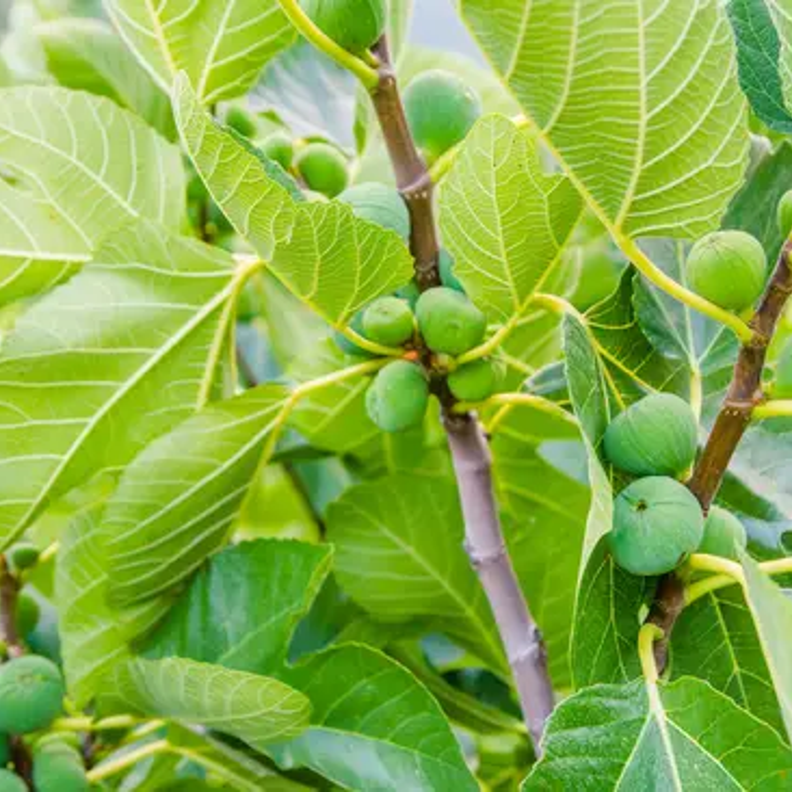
The tree branch near (468, 423) appears at a camera distance of 681 millimeters.
The fig on branch near (654, 526) appears at a camera distance of 582 millimeters.
Pixel (700, 606) appears at a camera distance of 631 millimeters.
The large green leaf near (85, 384) appears at a camera distance of 697 millimeters.
The unripe fig near (654, 438) appears at a camera distance of 599 millimeters.
Pixel (74, 632) appears at a camera distance of 737 millimeters.
Taking depth into account, the large green leaf near (85, 384) and pixel (399, 394) are 134 millimeters apart.
From the viewpoint of this photo, pixel (399, 394) is 648 millimeters away.
